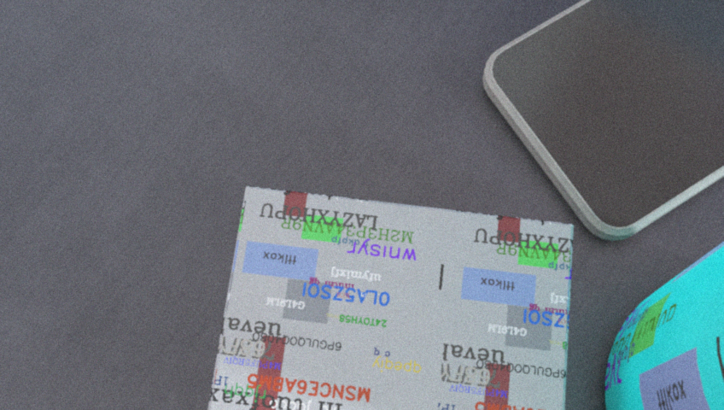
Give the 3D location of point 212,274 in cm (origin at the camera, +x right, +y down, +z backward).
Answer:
(-4.3, 2.0, -26.2)

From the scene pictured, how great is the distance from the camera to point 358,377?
0.227m

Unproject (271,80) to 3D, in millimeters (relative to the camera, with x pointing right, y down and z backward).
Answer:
(-28, -38, -282)

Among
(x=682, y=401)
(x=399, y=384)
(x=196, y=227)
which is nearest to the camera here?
(x=682, y=401)

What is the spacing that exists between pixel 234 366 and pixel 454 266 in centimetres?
6.1

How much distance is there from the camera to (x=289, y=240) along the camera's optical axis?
0.781 feet

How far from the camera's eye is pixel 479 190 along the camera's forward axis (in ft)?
0.890

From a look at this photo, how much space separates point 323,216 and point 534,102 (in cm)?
7.7

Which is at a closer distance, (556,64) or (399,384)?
(399,384)

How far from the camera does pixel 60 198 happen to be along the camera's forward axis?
0.269 metres

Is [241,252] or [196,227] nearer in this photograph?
[241,252]

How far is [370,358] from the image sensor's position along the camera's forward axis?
0.228 meters

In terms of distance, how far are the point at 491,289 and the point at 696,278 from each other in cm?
5.5

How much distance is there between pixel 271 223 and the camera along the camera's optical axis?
23.9 cm

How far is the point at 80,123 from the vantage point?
0.277 m

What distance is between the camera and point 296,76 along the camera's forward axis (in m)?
0.283

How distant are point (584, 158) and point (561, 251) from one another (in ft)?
0.132

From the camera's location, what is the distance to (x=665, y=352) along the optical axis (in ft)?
0.655

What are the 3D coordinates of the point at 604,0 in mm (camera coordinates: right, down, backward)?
(75, -63, -283)

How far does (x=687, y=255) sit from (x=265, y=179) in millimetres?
126

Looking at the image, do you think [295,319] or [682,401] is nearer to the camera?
[682,401]

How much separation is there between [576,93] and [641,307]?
2.68 inches

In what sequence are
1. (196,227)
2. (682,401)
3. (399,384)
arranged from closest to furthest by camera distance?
(682,401) → (399,384) → (196,227)
